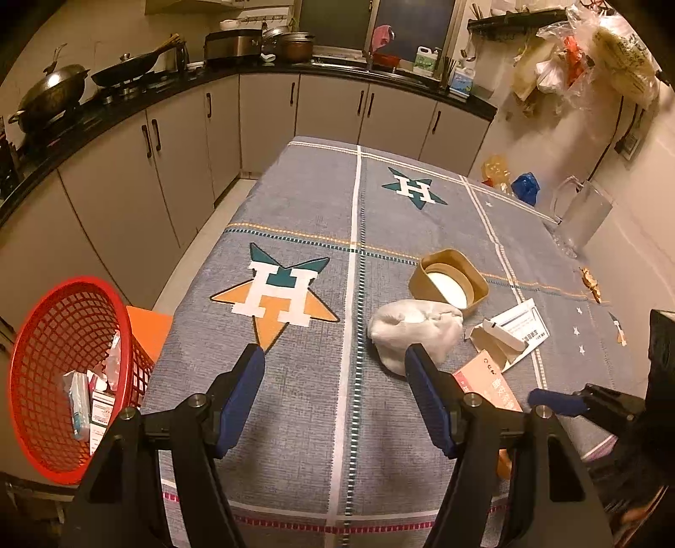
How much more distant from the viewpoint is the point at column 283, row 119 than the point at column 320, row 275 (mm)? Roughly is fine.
1017 mm
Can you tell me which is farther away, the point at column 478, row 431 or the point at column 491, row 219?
the point at column 491, row 219
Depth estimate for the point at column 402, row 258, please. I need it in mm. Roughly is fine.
263 mm
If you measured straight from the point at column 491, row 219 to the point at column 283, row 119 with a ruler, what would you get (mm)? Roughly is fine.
1324 mm
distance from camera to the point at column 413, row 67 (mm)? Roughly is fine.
1305 mm
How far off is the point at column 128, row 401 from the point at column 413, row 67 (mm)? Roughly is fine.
2101 mm
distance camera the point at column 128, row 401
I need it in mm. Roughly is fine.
123 mm
